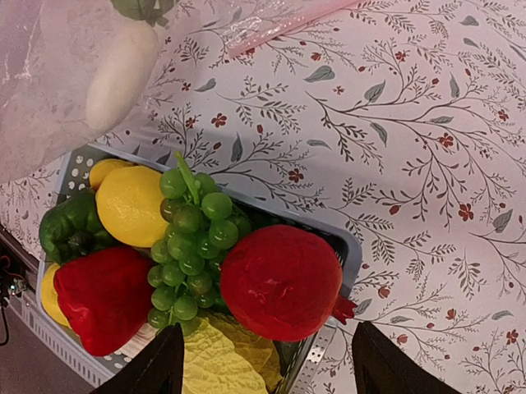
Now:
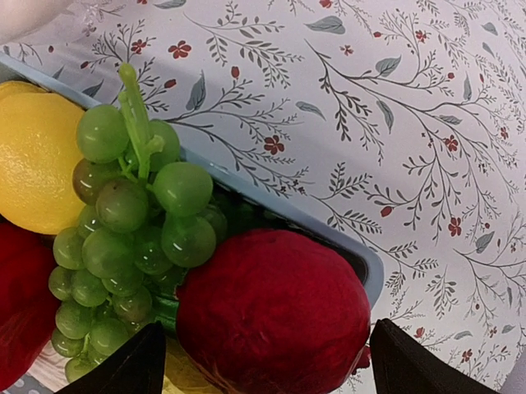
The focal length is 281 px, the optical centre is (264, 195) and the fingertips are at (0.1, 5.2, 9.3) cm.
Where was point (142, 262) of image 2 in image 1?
[202, 251]
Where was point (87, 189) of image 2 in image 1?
[168, 214]
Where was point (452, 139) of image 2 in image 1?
[446, 137]
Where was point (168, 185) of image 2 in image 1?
[207, 205]
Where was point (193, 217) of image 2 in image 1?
[224, 220]
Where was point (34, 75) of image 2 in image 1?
[123, 155]
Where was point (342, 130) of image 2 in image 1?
[345, 153]
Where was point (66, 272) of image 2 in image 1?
[158, 268]
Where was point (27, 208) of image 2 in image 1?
[133, 231]
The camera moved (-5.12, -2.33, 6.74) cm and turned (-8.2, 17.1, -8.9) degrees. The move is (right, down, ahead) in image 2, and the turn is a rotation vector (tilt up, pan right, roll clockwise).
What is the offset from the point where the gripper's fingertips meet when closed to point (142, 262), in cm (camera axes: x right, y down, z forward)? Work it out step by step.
Match in image 1: (202, 251)
Lens distortion: significant, but it mostly cancels in the depth
With the camera's turn undone = (202, 251) rotated by (8.2, -17.1, 8.9) degrees = (101, 196)
Shift in y = 196 - 262 = -66 px
Pixels from centre = 196 - 195 = 1 px
Depth = (focal length * move down - pixels from centre * move ahead) / shift = (281 * (-2.33) - 1 * 6.74) / (-66) = (-654.73 - 6.74) / (-66) = -661.47 / (-66) = 10.0 cm
Right of the camera: about -4.7 cm
Down from the camera: about 2.6 cm
Offset = (right, down, depth) - fingertips = (-4.7, 2.6, 10.0) - (0.1, 5.2, 9.3) = (-4.8, -2.6, 0.7) cm
Between the fingers? no
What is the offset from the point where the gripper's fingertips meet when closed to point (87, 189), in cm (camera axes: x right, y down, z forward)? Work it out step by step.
Match in image 1: (168, 214)
Lens distortion: significant, but it mostly cancels in the depth
With the camera's turn undone = (168, 214) rotated by (8.2, -17.1, 8.9) degrees = (61, 148)
Shift in y = 148 - 189 = -41 px
Pixels from centre = 148 - 195 = -47 px
Depth = (focal length * move down - pixels from centre * move ahead) / shift = (281 * (-2.33) - (-47) * 6.74) / (-41) = (-654.73 - (-316.78)) / (-41) = -337.95 / (-41) = 8.2 cm
Right of the camera: about -6.0 cm
Down from the camera: about -0.2 cm
Offset = (right, down, depth) - fingertips = (-6.0, -0.2, 8.2) - (0.1, 5.2, 9.3) = (-6.1, -5.4, -1.1) cm
Between the fingers? no
